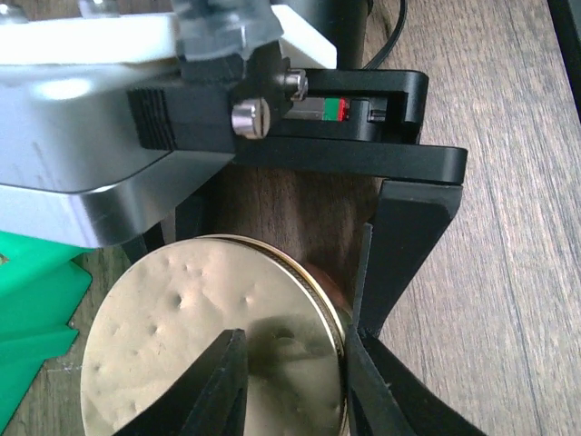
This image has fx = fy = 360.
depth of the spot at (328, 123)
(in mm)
roughly 94 mm

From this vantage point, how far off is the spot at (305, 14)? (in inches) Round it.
roughly 4 in

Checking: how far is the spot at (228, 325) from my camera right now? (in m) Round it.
roughly 0.10 m

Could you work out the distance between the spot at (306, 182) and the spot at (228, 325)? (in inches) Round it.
roughly 4 in

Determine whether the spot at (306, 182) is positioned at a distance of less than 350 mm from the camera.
yep

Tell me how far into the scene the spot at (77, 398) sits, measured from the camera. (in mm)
roughly 179 mm

